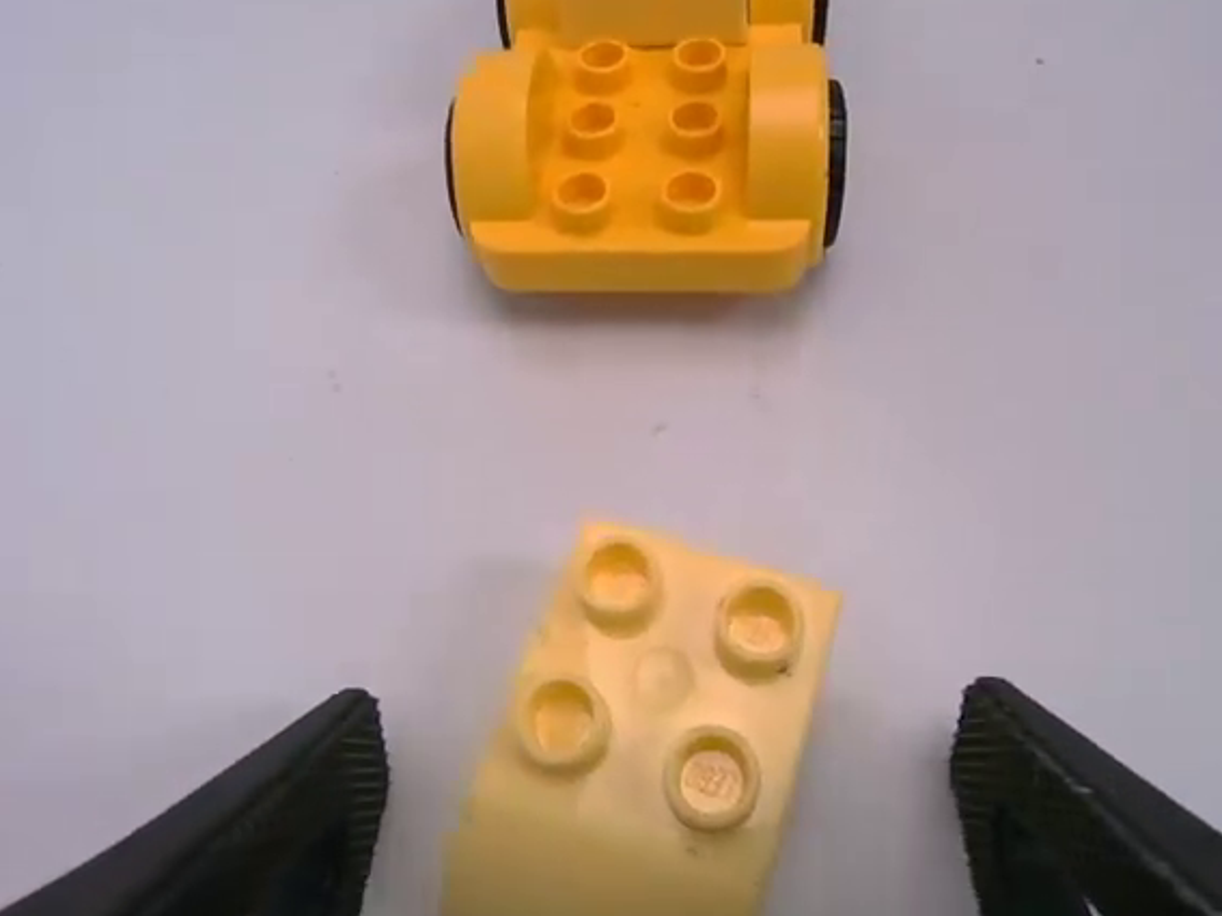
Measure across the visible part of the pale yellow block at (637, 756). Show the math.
Actual span ≈ 3.0 cm
Endpoints: (505, 722), (791, 797)
Apparent span = √((791 − 505)² + (797 − 722)²) = 296 px
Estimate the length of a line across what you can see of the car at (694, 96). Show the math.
Actual span ≈ 5.6 cm
Endpoints: (455, 96), (832, 96)
Apparent span = 832 − 455 = 377 px
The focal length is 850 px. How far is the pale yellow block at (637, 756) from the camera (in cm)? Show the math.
Distance from the camera = focal length × actual span / apparent span = 850 × 3.0 / 296 = 8.6 cm
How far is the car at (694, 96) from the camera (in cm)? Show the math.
Distance from the camera = focal length × actual span / apparent span = 850 × 5.6 / 377 = 12.6 cm
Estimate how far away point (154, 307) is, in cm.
15.0
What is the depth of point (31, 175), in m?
0.17
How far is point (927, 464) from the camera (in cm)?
12.5
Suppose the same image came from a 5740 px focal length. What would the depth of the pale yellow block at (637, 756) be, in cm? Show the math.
Distance from the camera = focal length × actual span / apparent span = 5740 × 3.0 / 296 = 58.2 cm
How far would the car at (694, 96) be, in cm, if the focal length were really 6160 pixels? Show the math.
Distance from the camera = focal length × actual span / apparent span = 6160 × 5.6 / 377 = 91.5 cm
